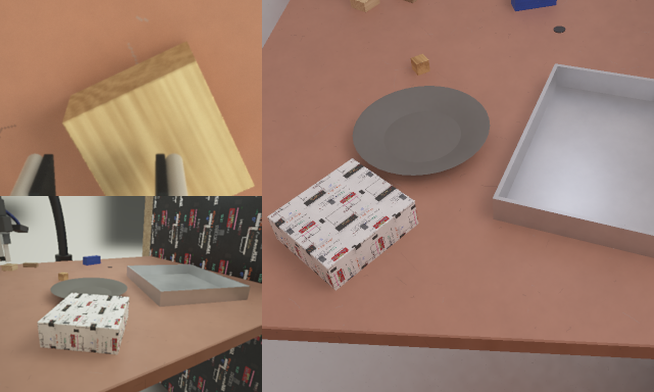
Q: I'm aiming for the block at 150,125: left or right from here?
A: right
Q: Say the depth of the block at 150,125.
A: 13.2 cm
Q: Compute the up-down displacement of the block at 150,125 from the gripper's pointing axis in the gripper's own frame.
A: up: 1.2 cm
